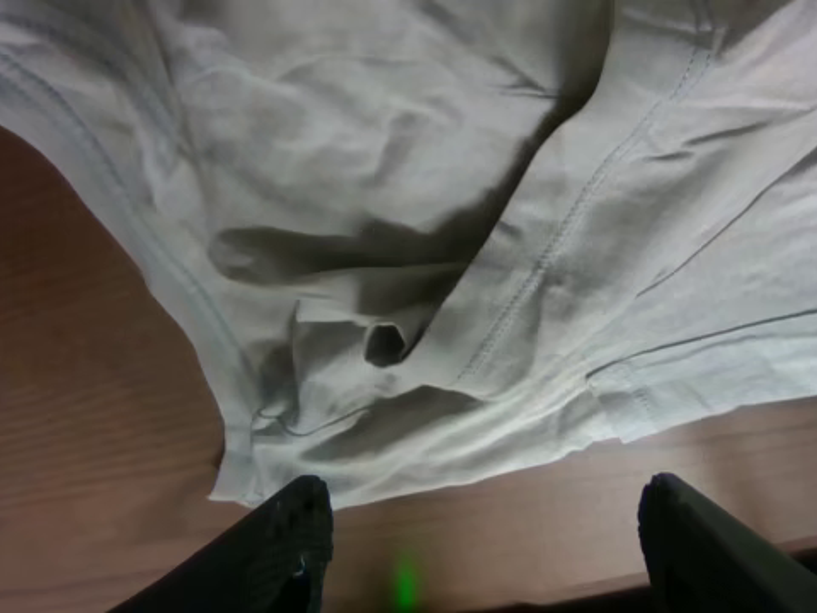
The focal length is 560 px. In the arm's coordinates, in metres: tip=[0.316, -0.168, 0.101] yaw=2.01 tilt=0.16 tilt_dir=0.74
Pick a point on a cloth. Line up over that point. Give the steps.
Cloth: pixel (519, 230)
Where the gripper would land: (470, 222)
Error right in the image ≈ 0.015 m
Error up in the image ≈ 0.002 m
Image right, in the arm's axes = (cos(yaw), sin(yaw)) = (cos(2.01), sin(2.01)) = (-0.425, 0.905)
Image up, in the arm's axes = (-sin(yaw), cos(yaw)) = (-0.905, -0.425)
Move = error right × image right + error up × image up = 0.015 × (-0.425, 0.905) + 0.002 × (-0.905, -0.425) = (-0.008, 0.013) m
New position = tip + move = (0.316, -0.168) + (-0.008, 0.013) = (0.308, -0.155) m
Distance to move = √((-0.008)² + 0.013²) = 0.015 m
Already lined up (within 0.02 m)? 0.015 < 0.02, so yes
